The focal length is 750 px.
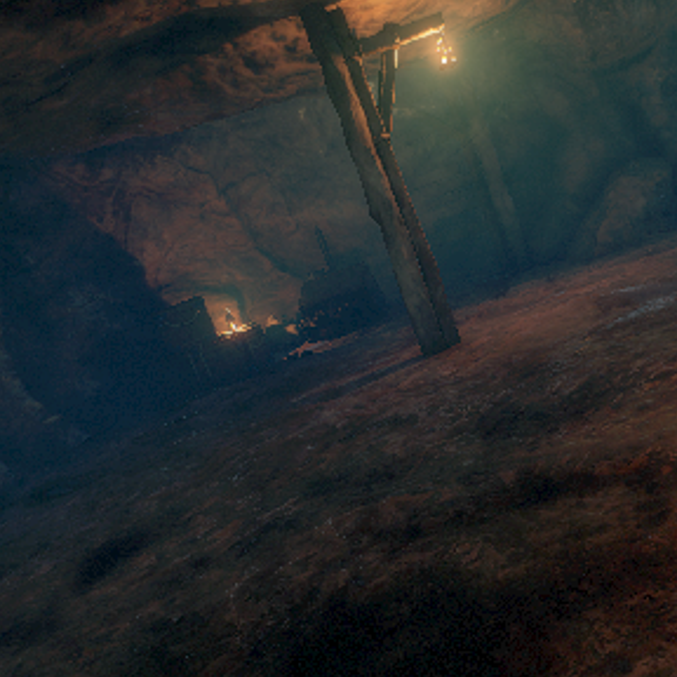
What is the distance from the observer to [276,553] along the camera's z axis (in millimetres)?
5242

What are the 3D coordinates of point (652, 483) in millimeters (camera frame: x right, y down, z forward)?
(1849, 850, 4176)

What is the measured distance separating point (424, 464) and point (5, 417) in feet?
33.6

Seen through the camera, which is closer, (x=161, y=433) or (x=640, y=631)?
(x=640, y=631)

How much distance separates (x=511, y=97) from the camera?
1557 centimetres

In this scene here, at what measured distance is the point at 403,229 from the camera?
33.0 feet

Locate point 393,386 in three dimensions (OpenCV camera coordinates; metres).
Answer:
(0.72, 0.59, 9.16)

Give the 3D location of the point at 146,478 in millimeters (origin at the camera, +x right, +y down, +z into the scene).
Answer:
(-2090, 1590, 8874)

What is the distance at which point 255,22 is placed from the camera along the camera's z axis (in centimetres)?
1039

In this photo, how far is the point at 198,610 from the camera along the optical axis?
4.88m

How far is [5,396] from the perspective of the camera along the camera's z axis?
557 inches

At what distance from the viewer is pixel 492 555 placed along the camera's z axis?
406 cm

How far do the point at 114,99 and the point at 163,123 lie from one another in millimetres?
1549

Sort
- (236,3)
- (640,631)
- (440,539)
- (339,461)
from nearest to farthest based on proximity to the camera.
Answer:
(640,631) < (440,539) < (339,461) < (236,3)

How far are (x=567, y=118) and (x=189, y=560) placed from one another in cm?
1282

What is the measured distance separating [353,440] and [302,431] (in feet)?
4.06

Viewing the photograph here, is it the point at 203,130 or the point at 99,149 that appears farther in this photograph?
the point at 203,130

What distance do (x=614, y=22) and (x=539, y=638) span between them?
12.4 meters

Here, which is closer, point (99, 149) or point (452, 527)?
point (452, 527)

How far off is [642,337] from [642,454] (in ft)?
8.19

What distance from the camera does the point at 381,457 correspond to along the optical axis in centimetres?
654

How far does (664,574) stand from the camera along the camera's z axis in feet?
10.9

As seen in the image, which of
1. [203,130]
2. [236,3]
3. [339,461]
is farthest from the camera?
[203,130]
